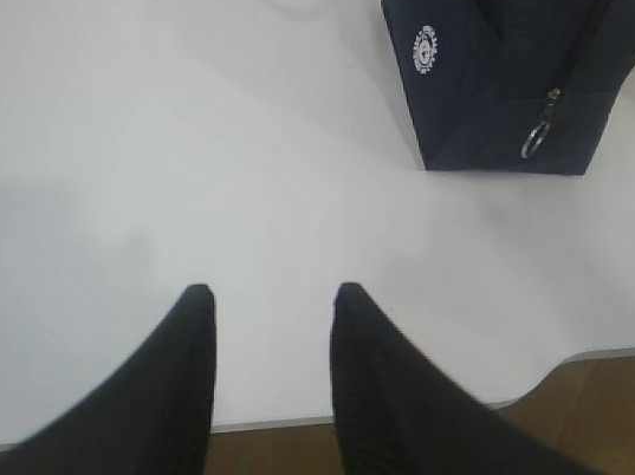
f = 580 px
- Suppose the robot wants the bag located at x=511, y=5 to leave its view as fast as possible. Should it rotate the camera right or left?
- Left
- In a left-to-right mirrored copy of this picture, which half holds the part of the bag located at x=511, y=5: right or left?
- Left
